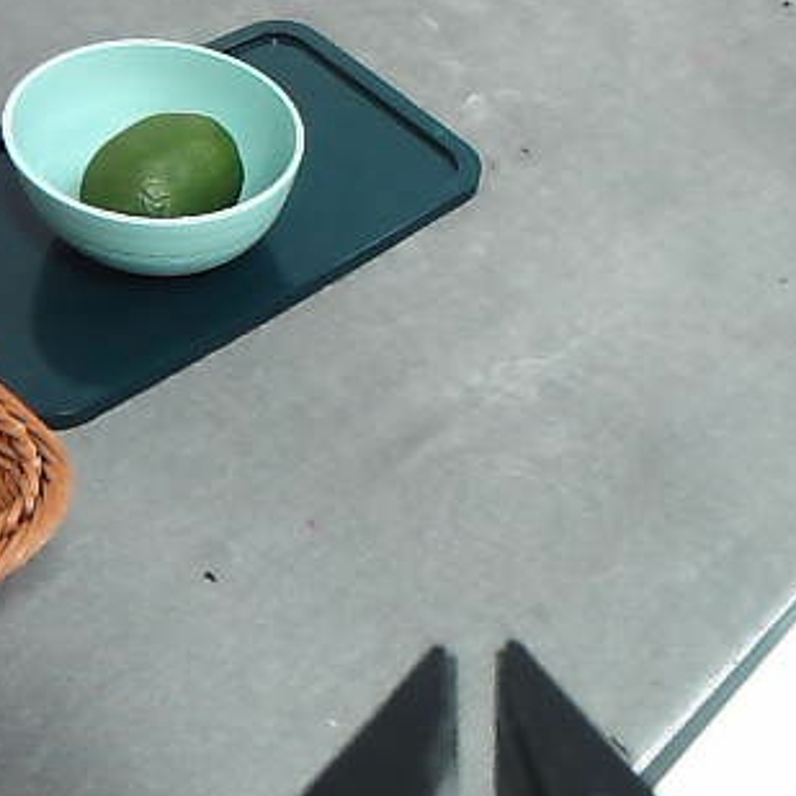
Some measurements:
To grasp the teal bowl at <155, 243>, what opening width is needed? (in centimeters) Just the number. 11.8
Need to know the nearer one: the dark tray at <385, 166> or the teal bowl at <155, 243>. teal bowl
